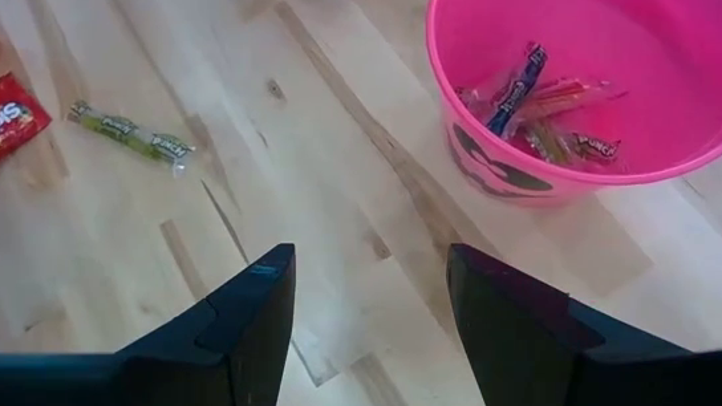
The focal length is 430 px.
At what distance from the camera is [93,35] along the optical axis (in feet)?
1.17

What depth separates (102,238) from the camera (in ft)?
1.02

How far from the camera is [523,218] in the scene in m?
0.29

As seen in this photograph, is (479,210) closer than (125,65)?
Yes

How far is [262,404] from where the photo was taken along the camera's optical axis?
0.08 meters

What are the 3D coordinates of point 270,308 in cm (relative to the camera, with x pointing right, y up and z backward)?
(-1.6, -1.8, -7.6)

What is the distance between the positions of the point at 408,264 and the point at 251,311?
22.6 cm

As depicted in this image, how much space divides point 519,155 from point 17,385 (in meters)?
0.18

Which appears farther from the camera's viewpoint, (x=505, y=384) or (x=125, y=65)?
(x=125, y=65)

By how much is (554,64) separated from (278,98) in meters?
0.20

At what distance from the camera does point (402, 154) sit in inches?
12.06

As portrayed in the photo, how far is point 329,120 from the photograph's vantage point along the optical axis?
1.043 feet

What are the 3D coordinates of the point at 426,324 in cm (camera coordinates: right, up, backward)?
(4.1, -7.7, -27.9)

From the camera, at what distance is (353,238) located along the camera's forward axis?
11.64 inches

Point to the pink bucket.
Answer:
[596,77]

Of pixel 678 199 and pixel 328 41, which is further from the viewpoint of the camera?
pixel 328 41

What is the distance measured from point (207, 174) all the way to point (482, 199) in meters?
0.20

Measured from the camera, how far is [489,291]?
0.09 meters
